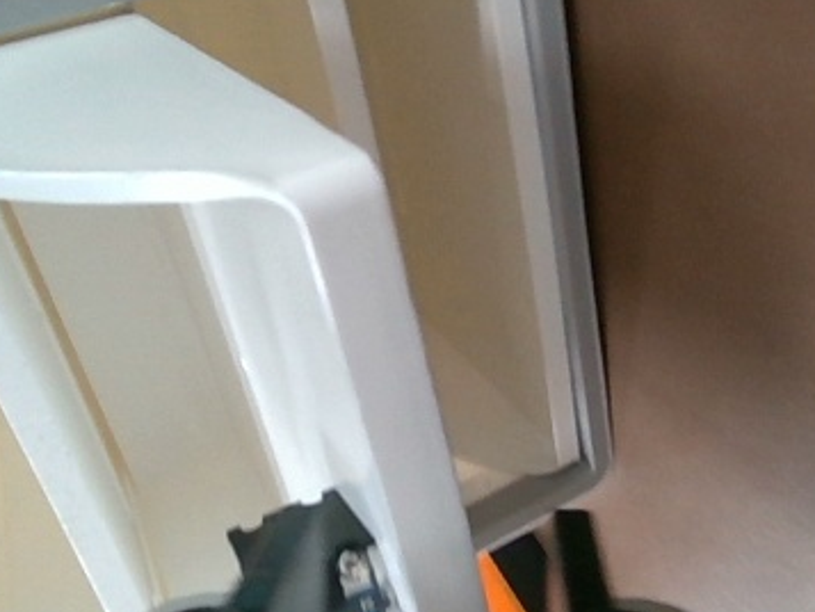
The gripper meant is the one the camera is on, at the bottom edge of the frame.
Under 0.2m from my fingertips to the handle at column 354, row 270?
yes
